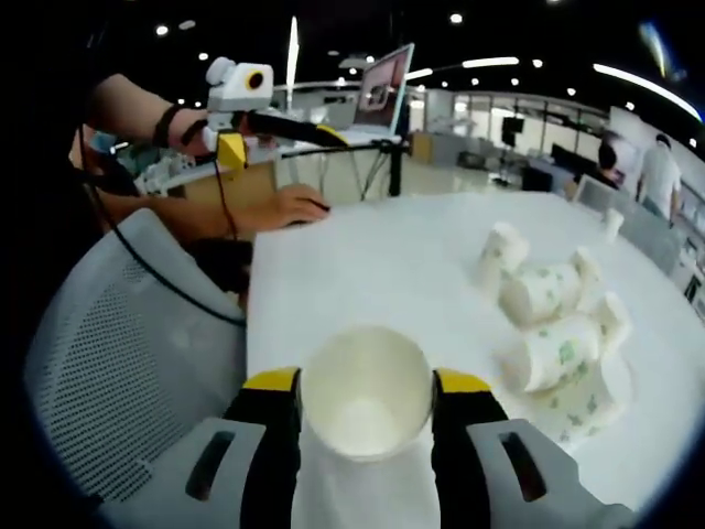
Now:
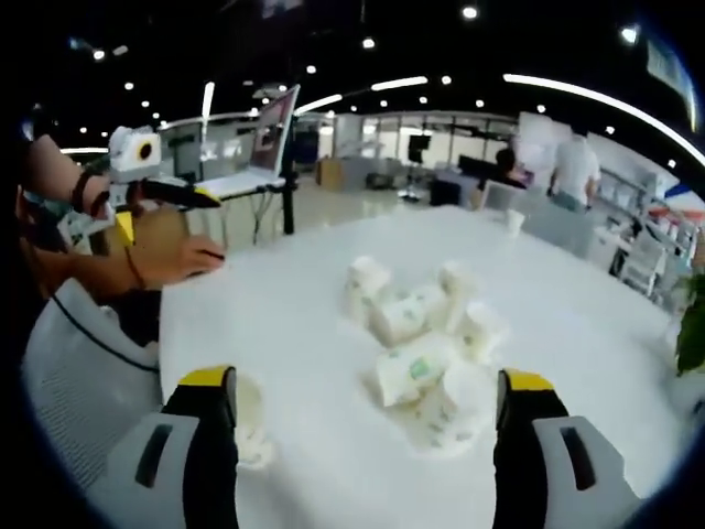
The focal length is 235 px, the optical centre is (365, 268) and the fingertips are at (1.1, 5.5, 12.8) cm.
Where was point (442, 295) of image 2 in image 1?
[576, 279]
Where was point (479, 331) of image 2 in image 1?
[613, 321]
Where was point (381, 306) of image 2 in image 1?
[523, 281]
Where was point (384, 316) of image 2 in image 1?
[527, 292]
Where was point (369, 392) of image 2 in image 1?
[502, 374]
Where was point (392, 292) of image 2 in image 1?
[532, 267]
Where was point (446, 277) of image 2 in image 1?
[578, 261]
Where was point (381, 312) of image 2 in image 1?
[523, 286]
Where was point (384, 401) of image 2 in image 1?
[527, 385]
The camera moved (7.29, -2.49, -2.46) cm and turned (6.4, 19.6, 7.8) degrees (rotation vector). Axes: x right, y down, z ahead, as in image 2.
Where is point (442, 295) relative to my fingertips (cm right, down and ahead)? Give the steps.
In image 1: (576, 279)
Lens distortion: too large to triangulate
Depth by eye ≈ 28.9 cm
Right of the camera ≈ 9.9 cm
Down from the camera ≈ 3.6 cm
From the fingertips = (right, down, depth) − fingertips = (9.9, 3.6, 28.9) − (1.1, 5.5, 12.8) = (8.8, -1.9, 16.1) cm
Between the fingers? no
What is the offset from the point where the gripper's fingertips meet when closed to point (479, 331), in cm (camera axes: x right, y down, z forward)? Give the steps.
In image 1: (613, 321)
Lens distortion: too large to triangulate
Depth by eye ≈ 20.9 cm
Right of the camera ≈ 11.5 cm
Down from the camera ≈ 6.3 cm
From the fingertips = (right, down, depth) − fingertips = (11.5, 6.3, 20.9) − (1.1, 5.5, 12.8) = (10.4, 0.8, 8.1) cm
Between the fingers? no
